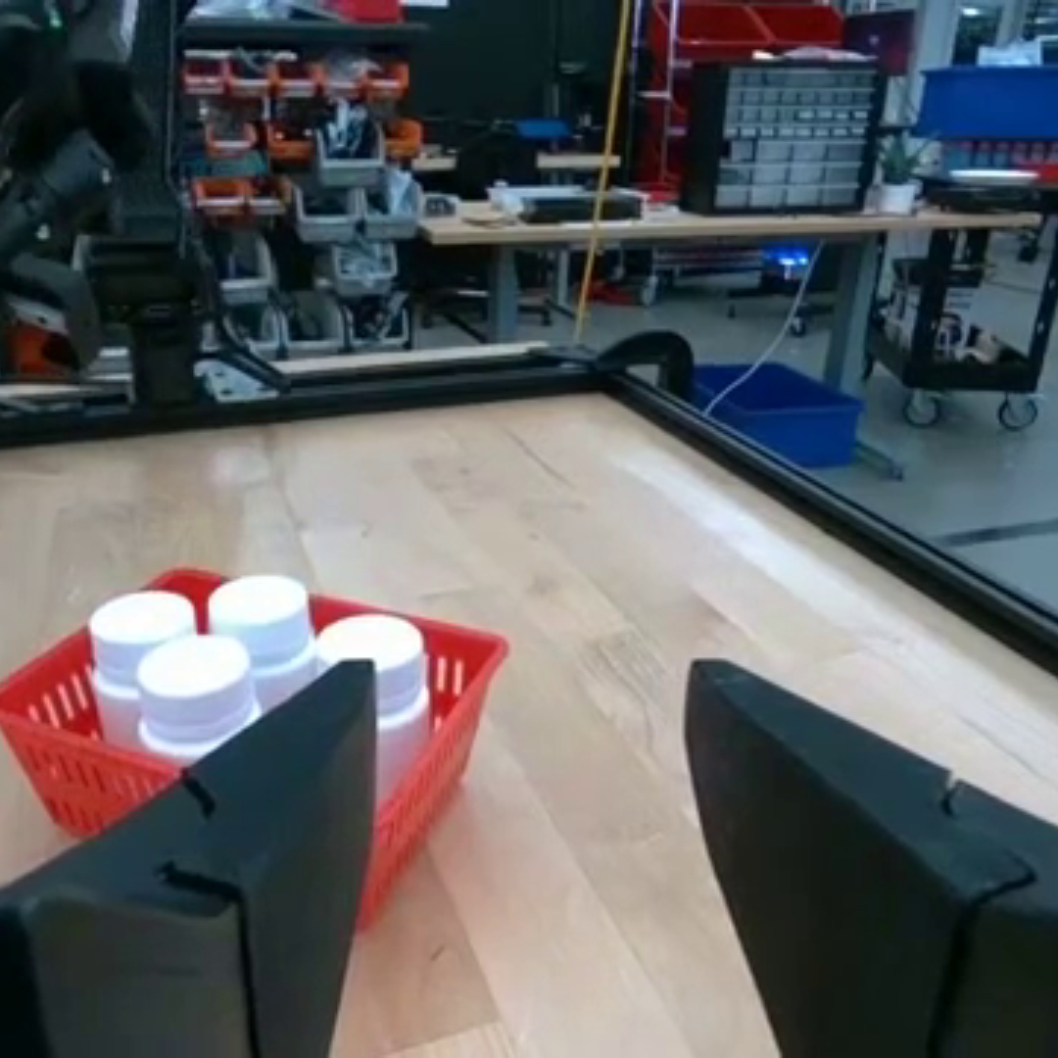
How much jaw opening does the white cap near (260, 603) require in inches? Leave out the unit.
1.4
